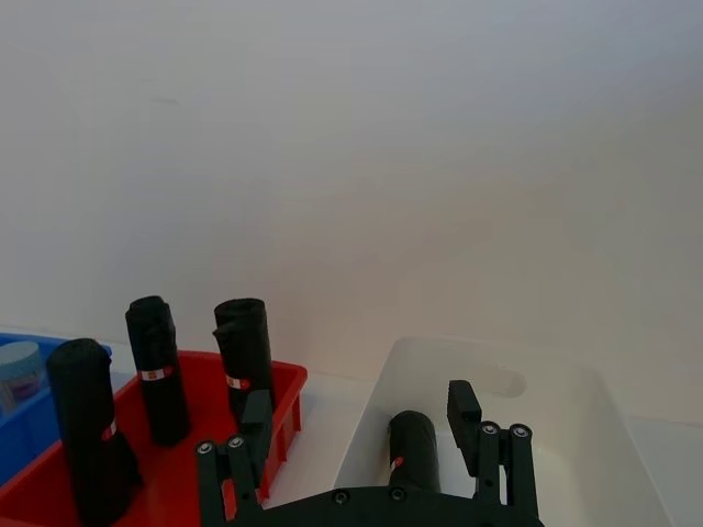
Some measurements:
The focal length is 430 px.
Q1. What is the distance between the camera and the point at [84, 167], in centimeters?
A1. 57.2

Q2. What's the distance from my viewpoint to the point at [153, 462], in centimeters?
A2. 43.3

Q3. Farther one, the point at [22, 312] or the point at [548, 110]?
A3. point at [22, 312]

